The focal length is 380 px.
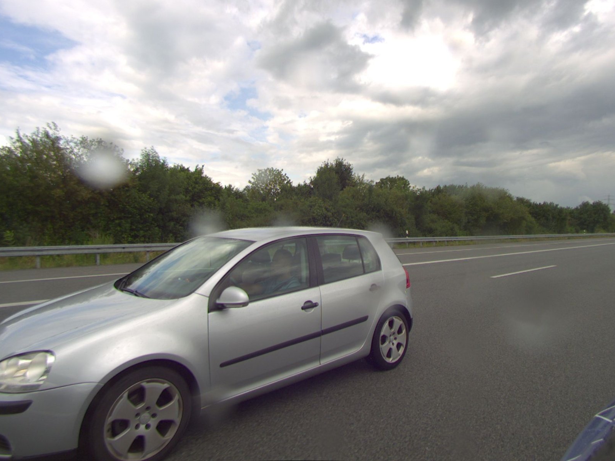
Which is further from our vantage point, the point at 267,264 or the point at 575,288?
the point at 575,288

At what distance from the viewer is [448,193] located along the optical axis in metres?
55.7

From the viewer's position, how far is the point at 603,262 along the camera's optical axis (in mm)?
16063

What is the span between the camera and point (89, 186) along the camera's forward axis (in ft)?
74.6

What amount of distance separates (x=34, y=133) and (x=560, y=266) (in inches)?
1064

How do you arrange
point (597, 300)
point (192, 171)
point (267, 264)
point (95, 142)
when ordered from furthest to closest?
point (192, 171)
point (95, 142)
point (597, 300)
point (267, 264)

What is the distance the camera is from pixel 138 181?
84.5 feet

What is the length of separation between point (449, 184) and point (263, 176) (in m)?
33.2

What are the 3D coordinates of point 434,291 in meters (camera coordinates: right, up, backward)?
(2.93, -1.35, -8.88)

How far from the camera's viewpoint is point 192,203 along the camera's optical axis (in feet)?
104

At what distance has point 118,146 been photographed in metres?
24.4

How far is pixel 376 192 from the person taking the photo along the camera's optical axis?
41453 millimetres

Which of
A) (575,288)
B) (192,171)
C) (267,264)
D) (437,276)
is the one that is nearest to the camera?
(267,264)

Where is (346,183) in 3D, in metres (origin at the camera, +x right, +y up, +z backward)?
(5.26, 6.14, -51.78)

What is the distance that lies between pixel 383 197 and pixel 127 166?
85.0 ft

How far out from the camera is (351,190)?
47360 mm

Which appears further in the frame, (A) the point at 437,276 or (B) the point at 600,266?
(B) the point at 600,266

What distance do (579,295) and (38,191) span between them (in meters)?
25.2

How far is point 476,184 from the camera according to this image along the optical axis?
62.7 m

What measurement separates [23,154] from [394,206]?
33340 millimetres

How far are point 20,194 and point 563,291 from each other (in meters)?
26.0

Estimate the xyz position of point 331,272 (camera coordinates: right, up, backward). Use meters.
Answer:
(0.32, -0.54, -5.09)

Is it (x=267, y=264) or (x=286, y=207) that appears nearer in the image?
(x=267, y=264)
